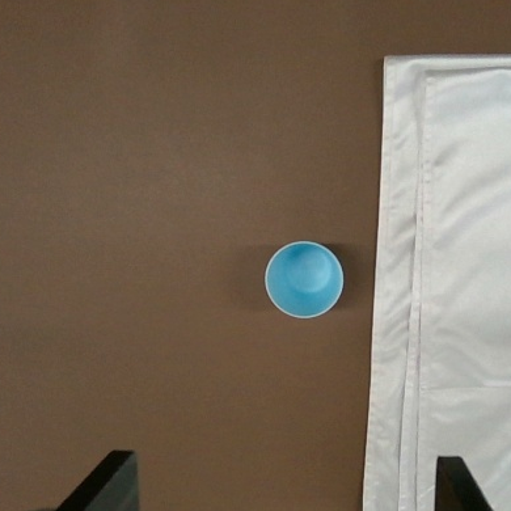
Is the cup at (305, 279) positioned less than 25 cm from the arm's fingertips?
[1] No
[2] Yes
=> 1
